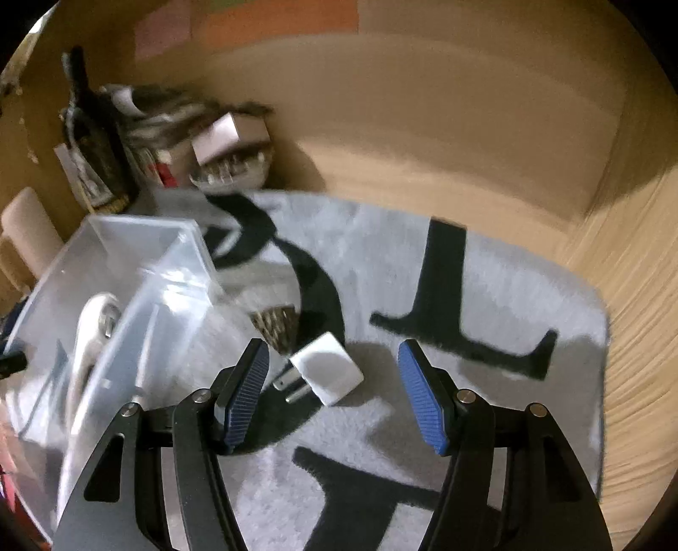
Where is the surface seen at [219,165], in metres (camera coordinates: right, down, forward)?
(-0.134, -0.138, 0.270)

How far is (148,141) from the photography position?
0.742 feet

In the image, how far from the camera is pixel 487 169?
0.801ft

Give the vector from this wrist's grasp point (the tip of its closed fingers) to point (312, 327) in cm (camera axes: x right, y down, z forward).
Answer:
(-1.5, -0.2, 6.4)

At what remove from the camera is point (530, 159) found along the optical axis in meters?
0.209

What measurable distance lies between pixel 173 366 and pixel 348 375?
0.134 meters

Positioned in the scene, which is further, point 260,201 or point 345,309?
point 260,201

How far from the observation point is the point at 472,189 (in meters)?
0.270

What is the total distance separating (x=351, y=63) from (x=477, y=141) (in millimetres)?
162

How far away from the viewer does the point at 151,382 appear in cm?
14.4

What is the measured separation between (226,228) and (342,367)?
20.1cm

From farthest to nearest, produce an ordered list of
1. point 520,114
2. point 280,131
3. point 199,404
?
1. point 280,131
2. point 520,114
3. point 199,404

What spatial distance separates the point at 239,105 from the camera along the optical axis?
0.284 meters

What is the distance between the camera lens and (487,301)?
201 millimetres

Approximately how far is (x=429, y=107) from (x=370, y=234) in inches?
6.21

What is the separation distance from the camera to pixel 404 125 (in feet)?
0.813

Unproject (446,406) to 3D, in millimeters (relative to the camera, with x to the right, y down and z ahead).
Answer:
(37, 41, 73)

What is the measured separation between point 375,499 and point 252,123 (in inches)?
14.98

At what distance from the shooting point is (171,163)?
25.8 cm

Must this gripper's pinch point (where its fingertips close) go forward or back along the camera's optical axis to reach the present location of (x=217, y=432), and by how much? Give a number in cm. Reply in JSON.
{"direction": "back", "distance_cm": 6.6}

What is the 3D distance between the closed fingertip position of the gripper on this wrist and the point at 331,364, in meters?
0.017

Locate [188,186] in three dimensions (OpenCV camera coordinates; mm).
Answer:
(-184, -123, 286)

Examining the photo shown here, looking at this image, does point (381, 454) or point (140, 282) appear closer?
point (381, 454)

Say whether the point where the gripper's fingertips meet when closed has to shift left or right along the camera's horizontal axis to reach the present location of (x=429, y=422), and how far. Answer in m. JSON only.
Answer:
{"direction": "right", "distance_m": 0.033}

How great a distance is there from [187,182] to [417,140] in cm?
28.9

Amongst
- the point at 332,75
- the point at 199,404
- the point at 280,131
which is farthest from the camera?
the point at 280,131

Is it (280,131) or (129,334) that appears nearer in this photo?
(129,334)
